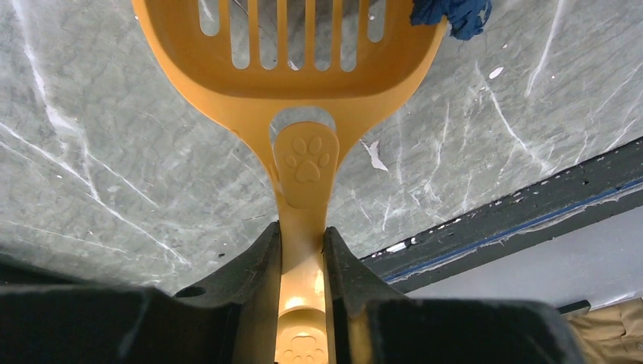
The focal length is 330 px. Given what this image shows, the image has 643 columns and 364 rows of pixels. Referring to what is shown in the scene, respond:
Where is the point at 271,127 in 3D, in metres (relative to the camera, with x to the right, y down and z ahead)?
(-0.018, -0.020, 0.117)

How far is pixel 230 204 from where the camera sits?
0.240m

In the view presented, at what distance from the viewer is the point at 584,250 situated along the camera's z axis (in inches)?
15.24

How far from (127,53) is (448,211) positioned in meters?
0.259

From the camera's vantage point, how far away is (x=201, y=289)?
0.225ft

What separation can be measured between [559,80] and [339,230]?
189 mm

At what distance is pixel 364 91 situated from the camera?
118 millimetres

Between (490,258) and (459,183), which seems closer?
(459,183)

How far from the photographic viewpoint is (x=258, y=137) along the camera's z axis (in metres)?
0.116

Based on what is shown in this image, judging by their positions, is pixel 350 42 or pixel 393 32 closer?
pixel 393 32

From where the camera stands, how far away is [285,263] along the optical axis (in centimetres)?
13.7

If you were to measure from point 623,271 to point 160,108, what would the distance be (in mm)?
630

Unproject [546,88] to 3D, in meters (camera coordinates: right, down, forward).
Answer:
(0.135, -0.057, 0.194)

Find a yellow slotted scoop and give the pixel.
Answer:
(303, 68)

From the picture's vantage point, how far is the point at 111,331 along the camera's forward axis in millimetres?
32

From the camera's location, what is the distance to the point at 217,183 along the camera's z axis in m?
0.221

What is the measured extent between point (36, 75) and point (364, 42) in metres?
0.150

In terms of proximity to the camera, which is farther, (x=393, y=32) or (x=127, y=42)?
(x=127, y=42)
